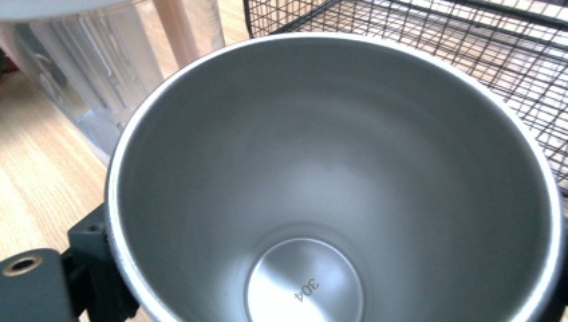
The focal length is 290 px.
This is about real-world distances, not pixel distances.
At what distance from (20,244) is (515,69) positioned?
44.2 cm

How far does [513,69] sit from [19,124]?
0.478 metres

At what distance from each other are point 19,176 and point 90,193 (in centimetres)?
6.8

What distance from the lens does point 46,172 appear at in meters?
0.230

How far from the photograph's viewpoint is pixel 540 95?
25.8cm

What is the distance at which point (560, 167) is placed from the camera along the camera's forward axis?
21.1cm

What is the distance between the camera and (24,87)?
0.302m

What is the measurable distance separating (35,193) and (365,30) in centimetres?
36.2

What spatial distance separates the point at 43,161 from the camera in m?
0.238

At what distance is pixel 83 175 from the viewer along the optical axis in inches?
8.93

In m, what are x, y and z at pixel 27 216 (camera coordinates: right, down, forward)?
(-0.182, 0.039, 0.205)

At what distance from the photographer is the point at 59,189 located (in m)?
0.219

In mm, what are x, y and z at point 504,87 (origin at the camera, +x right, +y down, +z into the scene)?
(206, -68, 267)

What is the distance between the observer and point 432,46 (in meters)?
0.317

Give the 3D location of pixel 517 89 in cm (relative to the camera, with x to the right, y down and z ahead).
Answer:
(21.9, -6.7, 26.8)

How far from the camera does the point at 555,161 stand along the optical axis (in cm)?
21.4
